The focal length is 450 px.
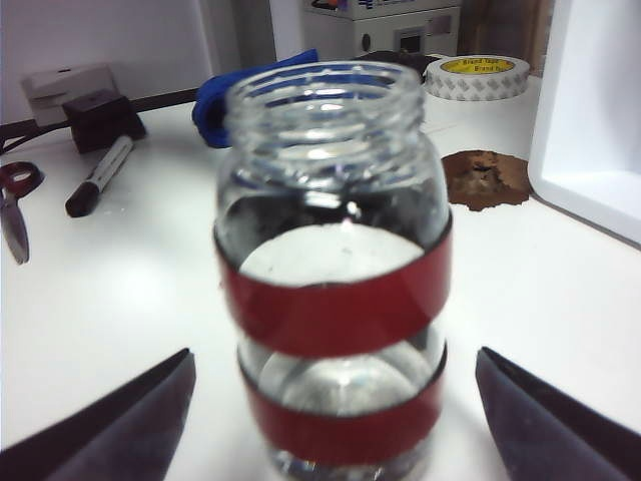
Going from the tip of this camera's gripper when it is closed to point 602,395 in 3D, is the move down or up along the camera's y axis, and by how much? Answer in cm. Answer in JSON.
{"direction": "down", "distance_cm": 2.1}

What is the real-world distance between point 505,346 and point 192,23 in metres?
3.34

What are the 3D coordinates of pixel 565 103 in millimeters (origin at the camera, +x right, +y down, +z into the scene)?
(138, -78, 264)

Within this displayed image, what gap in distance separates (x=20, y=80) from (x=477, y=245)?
127.40 inches

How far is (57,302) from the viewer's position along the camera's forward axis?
25.3cm

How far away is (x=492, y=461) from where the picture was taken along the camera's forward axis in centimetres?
15.4

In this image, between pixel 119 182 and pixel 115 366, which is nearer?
pixel 115 366

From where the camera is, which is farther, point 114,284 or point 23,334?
point 114,284

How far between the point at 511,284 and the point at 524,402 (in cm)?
15.9

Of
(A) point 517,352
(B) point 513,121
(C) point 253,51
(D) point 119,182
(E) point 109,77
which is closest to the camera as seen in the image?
(A) point 517,352

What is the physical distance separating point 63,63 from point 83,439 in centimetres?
329.7

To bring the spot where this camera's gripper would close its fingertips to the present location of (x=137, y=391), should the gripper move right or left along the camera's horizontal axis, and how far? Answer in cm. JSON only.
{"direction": "left", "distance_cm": 2.8}

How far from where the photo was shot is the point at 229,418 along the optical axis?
0.17 metres

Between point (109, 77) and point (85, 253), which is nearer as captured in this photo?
point (85, 253)

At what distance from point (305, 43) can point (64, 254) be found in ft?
5.82

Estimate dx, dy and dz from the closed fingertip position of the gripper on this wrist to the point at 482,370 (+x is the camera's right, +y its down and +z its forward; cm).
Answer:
(4.4, -0.8, 0.8)

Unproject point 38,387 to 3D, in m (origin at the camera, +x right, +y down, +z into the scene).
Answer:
(-0.127, 0.065, 0.202)

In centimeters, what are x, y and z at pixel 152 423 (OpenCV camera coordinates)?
(-3.5, 3.7, 9.3)

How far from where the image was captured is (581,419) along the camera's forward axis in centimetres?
7.2

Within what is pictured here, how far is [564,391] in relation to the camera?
175 mm

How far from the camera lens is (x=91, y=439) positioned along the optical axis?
77 mm

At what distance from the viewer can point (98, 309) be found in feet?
0.80

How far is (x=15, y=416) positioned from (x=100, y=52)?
10.461ft

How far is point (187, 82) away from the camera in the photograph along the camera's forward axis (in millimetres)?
3191

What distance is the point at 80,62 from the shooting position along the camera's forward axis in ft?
9.23

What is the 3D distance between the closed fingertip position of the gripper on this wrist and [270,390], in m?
0.02

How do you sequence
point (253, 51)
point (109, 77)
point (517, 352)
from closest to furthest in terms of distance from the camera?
point (517, 352), point (109, 77), point (253, 51)
